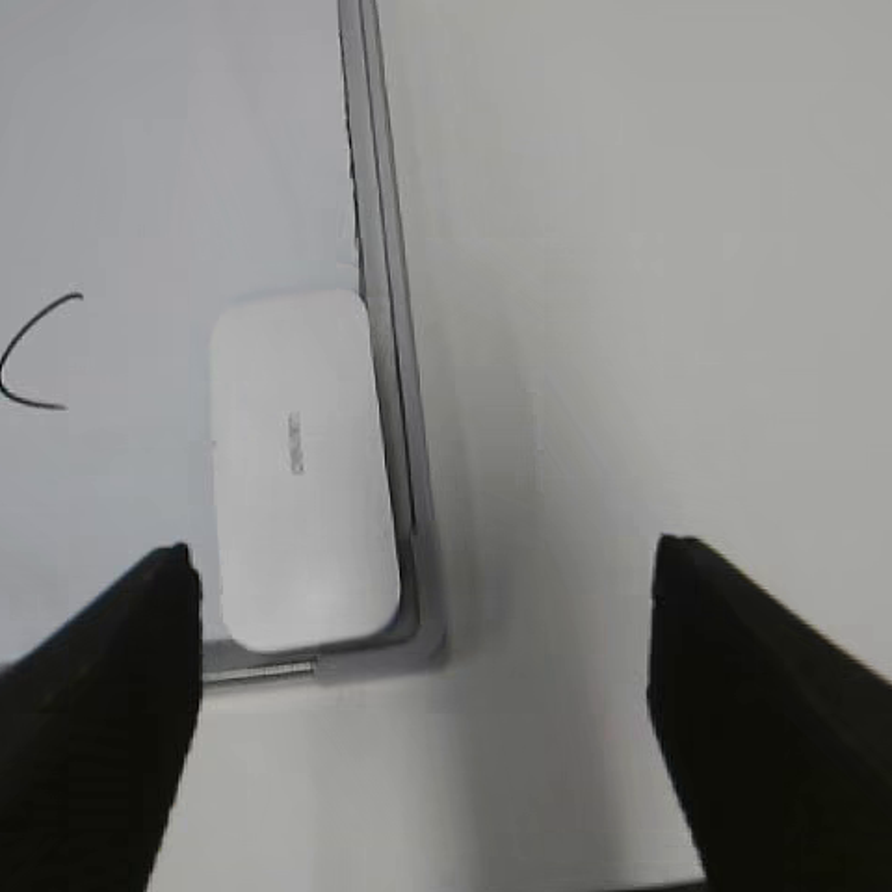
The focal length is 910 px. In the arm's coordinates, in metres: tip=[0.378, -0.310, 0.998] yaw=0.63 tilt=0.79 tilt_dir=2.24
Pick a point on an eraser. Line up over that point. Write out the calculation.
Eraser: at (300, 465)
Going straight down, the gripper lands at: (435, 700)
Gap right in the image ~ -0.047 m
Gap up in the image ~ 0.079 m
Image right, in the arm's axes = (cos(yaw), sin(yaw)) = (cos(0.63), sin(0.63)) = (0.808, 0.589)
Image up, in the arm's axes = (-sin(yaw), cos(yaw)) = (-0.589, 0.808)
Move = gap right * image right + gap up * image up = -0.047 * (0.808, 0.589) + 0.079 * (-0.589, 0.808) = (-0.085, 0.036) m
New position = tip + move = (0.378, -0.310) + (-0.085, 0.036) = (0.293, -0.274) m
Distance to move = sqrt((-0.085)**2 + 0.036**2) = 0.092 m
Lined up to begin with (within 0.02 m)? 0.092 >= 0.02, so no
